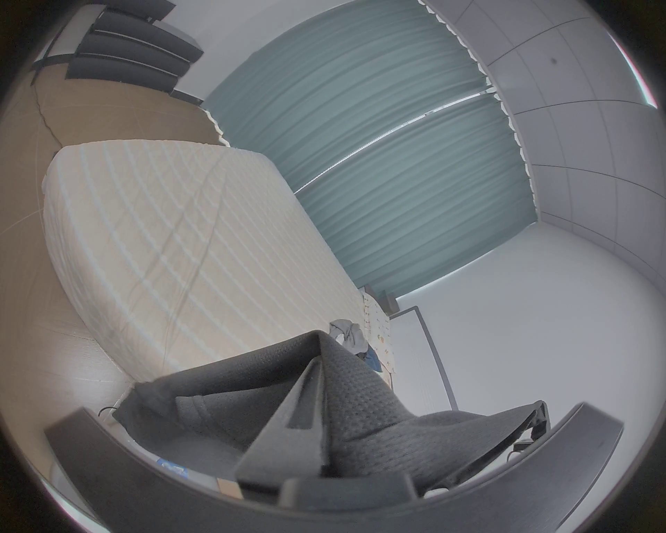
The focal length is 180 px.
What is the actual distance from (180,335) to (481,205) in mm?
2491

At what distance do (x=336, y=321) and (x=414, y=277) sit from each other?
147.1 cm

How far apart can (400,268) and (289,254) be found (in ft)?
4.917

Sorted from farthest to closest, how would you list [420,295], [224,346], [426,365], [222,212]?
1. [420,295]
2. [426,365]
3. [222,212]
4. [224,346]

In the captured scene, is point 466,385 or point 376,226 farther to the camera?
point 376,226

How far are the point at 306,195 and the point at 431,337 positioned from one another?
1.812 meters

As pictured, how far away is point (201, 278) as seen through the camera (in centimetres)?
42.0

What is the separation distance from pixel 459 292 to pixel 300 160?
210.9 centimetres

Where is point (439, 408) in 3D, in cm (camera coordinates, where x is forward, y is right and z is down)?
(88.4, 70.8, 94.5)

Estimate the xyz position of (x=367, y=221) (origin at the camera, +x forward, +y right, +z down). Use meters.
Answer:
(1.813, 0.359, -0.469)

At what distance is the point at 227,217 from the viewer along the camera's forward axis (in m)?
0.618

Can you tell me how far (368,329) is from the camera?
137.4 cm

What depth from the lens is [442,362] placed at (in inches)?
45.81

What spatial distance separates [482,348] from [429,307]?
731mm

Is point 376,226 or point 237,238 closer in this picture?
point 237,238

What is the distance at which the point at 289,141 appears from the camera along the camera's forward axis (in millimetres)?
1526

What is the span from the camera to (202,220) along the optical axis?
49.7cm

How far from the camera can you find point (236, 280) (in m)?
0.535

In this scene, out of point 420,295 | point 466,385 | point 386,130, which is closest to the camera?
point 466,385

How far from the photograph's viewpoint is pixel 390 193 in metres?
1.663

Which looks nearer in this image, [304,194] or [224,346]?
[224,346]

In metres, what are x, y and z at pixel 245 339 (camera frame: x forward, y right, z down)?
(0.463, -0.250, 0.210)

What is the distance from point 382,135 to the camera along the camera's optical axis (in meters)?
1.432
